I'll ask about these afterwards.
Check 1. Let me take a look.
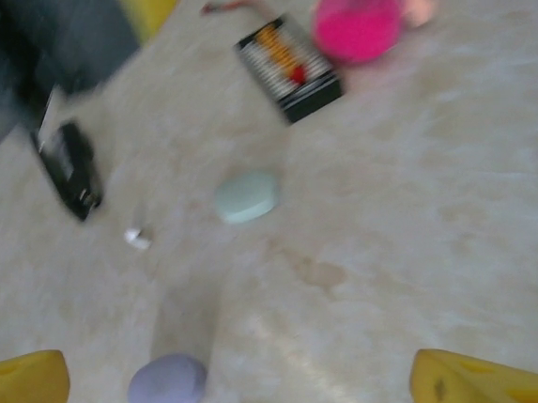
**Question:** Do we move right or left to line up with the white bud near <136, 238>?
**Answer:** Left

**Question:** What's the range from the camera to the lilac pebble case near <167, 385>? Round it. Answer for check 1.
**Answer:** ~0.27 m

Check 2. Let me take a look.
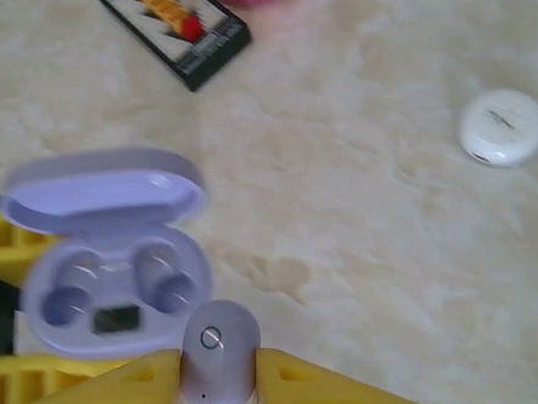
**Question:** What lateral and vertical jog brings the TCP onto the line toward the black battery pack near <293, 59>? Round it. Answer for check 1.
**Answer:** Right by 0.06 m, then up by 0.07 m

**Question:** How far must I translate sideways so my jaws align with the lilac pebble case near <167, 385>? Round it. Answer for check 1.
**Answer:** Left by 0.05 m

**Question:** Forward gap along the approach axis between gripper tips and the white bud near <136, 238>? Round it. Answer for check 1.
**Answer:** ~0.27 m

